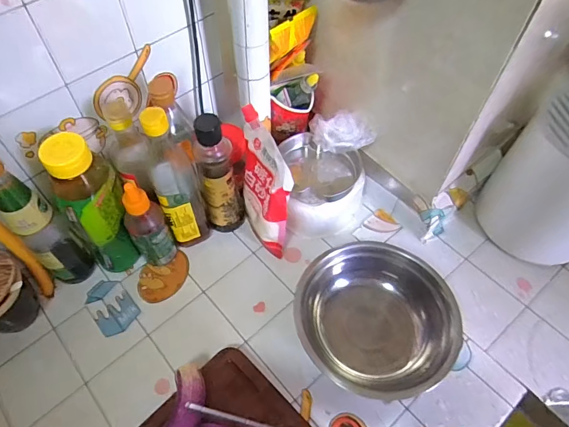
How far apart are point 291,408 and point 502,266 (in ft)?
1.255

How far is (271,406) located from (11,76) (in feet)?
1.615

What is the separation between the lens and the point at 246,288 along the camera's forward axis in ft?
2.027

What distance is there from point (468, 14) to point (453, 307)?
1.134 feet

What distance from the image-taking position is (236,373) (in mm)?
516

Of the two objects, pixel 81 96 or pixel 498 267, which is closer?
pixel 81 96

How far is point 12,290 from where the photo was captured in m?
0.500

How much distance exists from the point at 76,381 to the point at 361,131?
21.38 inches

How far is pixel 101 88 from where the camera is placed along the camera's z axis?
20.67 inches

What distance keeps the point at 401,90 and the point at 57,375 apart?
606mm

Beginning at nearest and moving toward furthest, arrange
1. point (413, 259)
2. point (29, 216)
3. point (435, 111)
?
1. point (29, 216)
2. point (435, 111)
3. point (413, 259)

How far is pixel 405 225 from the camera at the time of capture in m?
0.671

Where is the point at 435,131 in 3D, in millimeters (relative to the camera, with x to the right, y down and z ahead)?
(196, -108, 552)

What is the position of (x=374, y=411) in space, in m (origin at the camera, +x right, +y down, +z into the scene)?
(0.114, 0.252, 0.529)

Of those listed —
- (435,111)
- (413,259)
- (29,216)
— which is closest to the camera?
(29,216)

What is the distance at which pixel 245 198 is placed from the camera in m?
0.634

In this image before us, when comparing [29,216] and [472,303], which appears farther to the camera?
[472,303]

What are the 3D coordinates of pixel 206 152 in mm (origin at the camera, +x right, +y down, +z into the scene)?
(-104, -81, 537)

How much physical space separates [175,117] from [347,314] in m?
0.365

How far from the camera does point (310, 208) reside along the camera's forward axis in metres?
0.619

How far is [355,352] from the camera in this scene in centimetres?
56.7

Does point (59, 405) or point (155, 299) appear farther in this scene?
point (155, 299)

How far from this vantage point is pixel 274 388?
1.692ft
